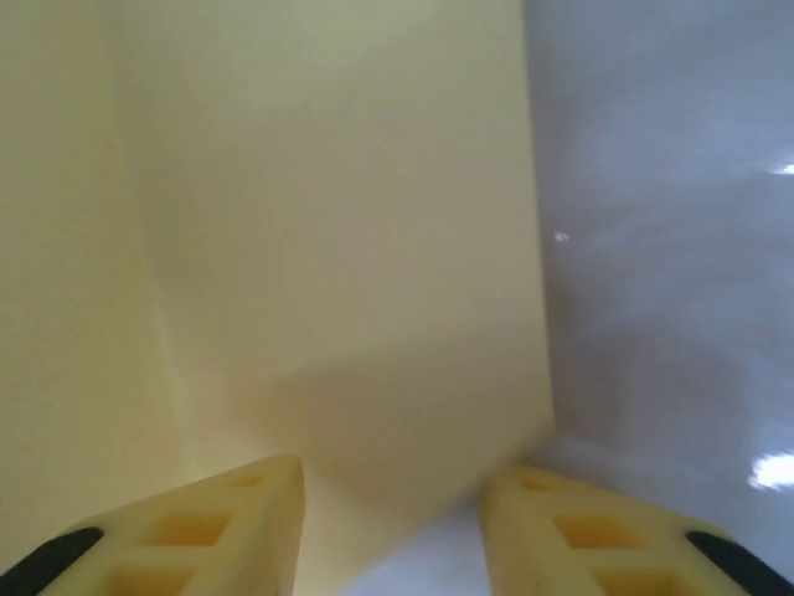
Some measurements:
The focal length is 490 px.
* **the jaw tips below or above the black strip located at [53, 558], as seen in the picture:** above
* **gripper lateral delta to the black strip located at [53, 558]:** left by 4.1 centimetres
